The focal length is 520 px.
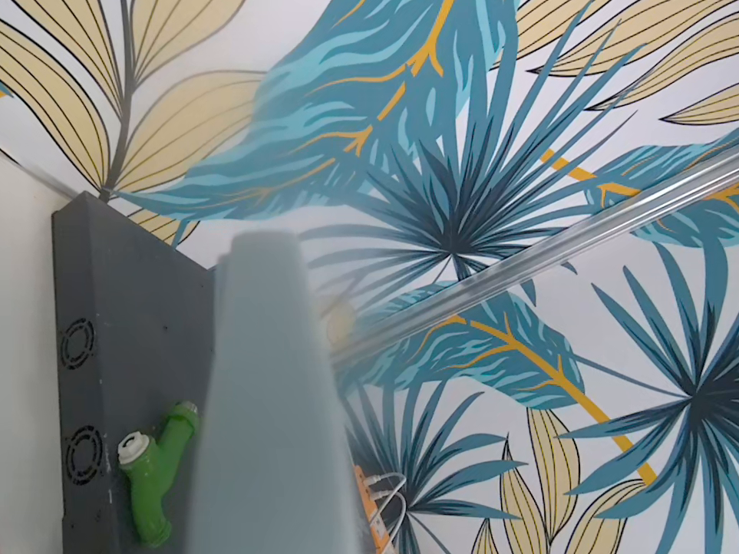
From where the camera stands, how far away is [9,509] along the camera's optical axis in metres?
0.259

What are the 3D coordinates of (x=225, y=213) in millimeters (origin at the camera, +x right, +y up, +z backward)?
(-164, 66, -574)

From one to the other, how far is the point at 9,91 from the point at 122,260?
14.9cm

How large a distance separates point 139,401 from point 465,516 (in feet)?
1.936

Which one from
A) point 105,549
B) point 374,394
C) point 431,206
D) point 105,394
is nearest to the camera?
point 105,549

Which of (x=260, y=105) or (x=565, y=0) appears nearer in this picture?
(x=260, y=105)

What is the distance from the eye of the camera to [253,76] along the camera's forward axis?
0.459m

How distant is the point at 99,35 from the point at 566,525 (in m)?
0.765

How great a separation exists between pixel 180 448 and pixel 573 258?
27.75 inches

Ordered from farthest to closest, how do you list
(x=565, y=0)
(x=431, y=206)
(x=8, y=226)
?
1. (x=431, y=206)
2. (x=565, y=0)
3. (x=8, y=226)

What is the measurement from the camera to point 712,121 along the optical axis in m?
0.776

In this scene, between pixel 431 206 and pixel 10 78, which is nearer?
pixel 10 78

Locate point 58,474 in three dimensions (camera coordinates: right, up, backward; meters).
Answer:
(-0.208, -0.124, -0.301)

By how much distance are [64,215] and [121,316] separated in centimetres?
10.4

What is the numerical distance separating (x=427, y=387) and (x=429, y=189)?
13.29 inches

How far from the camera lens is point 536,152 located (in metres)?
0.702

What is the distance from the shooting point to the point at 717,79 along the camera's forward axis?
0.711 meters

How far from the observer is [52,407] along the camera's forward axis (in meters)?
0.321

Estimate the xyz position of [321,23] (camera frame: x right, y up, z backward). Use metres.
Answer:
(-0.045, 0.193, -0.451)

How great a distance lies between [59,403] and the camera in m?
0.327

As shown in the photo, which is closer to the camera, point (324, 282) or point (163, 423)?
point (163, 423)

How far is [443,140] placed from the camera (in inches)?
24.56

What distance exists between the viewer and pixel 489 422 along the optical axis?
0.824 meters
